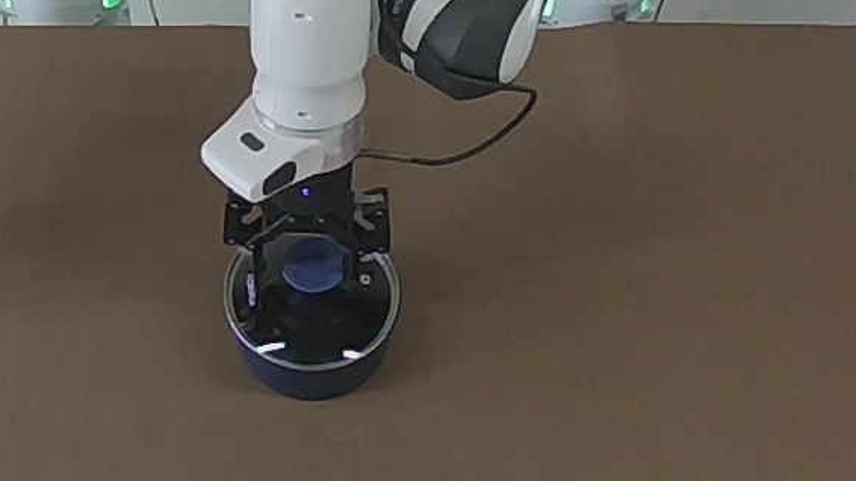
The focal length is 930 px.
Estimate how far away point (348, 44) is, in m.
0.65
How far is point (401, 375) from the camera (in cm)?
94.7
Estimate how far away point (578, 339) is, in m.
0.97
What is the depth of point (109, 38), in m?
1.22
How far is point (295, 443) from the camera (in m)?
0.90
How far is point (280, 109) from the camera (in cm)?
68.7
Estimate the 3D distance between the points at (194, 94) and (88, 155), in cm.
15.6
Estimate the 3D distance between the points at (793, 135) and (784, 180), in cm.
8.0
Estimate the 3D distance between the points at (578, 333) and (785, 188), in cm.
33.2
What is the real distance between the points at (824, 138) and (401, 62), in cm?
71.0
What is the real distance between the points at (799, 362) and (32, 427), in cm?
78.0
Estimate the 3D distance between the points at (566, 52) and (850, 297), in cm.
44.6
